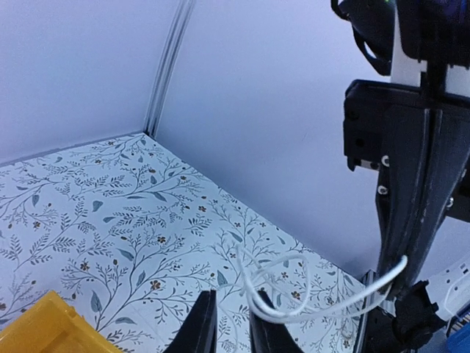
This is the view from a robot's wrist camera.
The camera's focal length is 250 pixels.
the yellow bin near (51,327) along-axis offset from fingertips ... 3 centimetres
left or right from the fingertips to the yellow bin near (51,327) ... left
